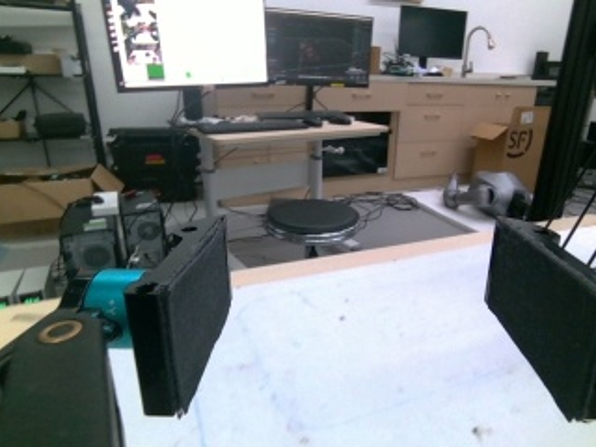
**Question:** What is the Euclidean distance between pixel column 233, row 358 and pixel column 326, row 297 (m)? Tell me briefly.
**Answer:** About 0.13 metres.

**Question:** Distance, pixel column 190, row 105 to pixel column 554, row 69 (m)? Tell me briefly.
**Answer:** Straight line: 3.37 metres.

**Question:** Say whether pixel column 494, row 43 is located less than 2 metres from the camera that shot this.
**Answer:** no

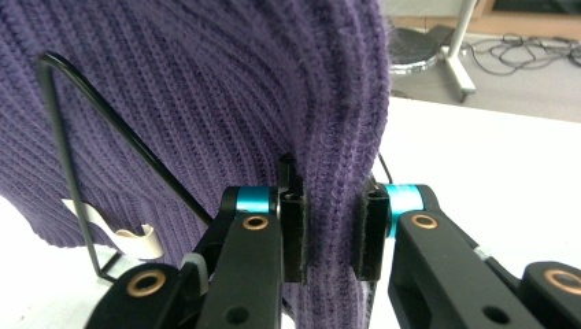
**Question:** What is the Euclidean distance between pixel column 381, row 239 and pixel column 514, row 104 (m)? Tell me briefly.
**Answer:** About 1.82 metres.

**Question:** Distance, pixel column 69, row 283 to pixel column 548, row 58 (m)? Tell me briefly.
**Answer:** Straight line: 2.50 metres.

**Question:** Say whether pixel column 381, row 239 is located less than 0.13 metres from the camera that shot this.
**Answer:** yes

